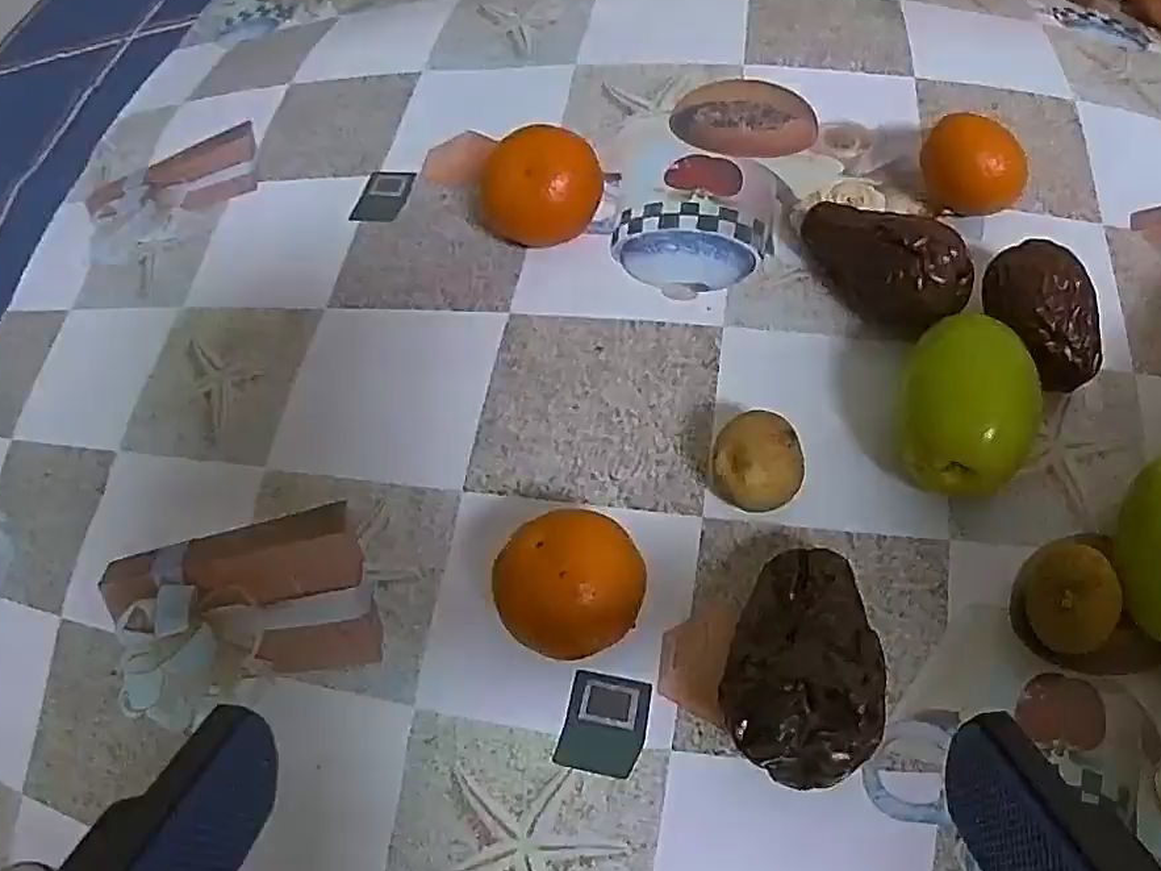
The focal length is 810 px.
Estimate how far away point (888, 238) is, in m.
0.204
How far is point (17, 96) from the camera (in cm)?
38.2
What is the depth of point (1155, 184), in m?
0.229
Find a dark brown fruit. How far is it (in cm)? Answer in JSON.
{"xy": [805, 679], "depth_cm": 15.4}
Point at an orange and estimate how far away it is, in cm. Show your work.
Position in the image: (572, 579)
Endpoints: (492, 583), (644, 583)
Apparent size = 644 - 492 = 152 px
Real size ~ 3.4 cm
Distance from the camera = focal length * real size / apparent size = 810 * 3.4 / 152 = 18.1 cm
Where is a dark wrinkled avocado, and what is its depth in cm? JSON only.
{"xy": [1039, 287], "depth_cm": 19.3}
